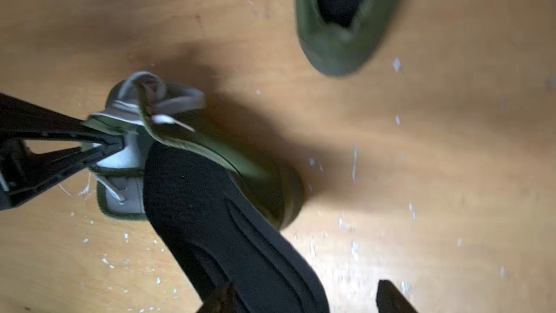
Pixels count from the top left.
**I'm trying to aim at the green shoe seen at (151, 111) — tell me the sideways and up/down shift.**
11.8 centimeters to the left / 3.7 centimeters up

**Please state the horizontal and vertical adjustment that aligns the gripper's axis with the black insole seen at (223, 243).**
5.5 centimeters to the left / 3.9 centimeters down

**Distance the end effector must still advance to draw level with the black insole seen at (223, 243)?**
6.6 centimeters

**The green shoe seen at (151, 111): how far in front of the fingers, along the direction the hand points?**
11.9 centimeters

